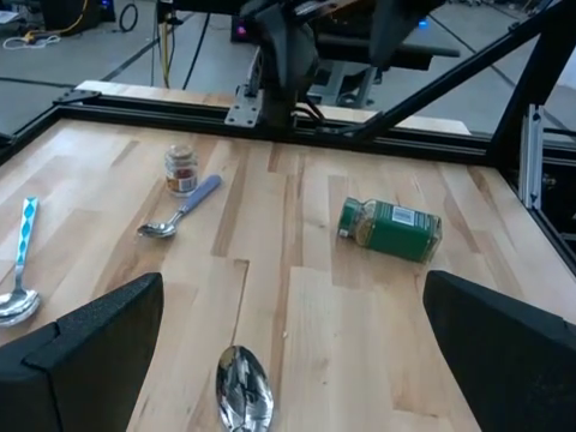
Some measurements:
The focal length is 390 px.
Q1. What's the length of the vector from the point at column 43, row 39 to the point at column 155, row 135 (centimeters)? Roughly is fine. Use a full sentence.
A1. As the crow flies, the point at column 43, row 39 to the point at column 155, row 135 is 417 cm.

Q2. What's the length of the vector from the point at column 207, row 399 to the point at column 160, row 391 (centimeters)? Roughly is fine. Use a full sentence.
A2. As the crow flies, the point at column 207, row 399 to the point at column 160, row 391 is 4 cm.

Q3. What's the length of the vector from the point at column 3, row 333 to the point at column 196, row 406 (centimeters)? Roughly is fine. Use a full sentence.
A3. As the crow flies, the point at column 3, row 333 to the point at column 196, row 406 is 18 cm.

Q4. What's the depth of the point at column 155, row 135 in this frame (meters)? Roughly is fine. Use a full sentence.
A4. Seen from the camera, the point at column 155, row 135 lies at a depth of 0.61 m.

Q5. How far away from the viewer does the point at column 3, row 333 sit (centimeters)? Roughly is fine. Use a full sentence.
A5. In this image, the depth of the point at column 3, row 333 is roughly 31 cm.

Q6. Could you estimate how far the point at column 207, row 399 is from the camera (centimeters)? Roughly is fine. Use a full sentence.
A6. In this image, the depth of the point at column 207, row 399 is roughly 29 cm.

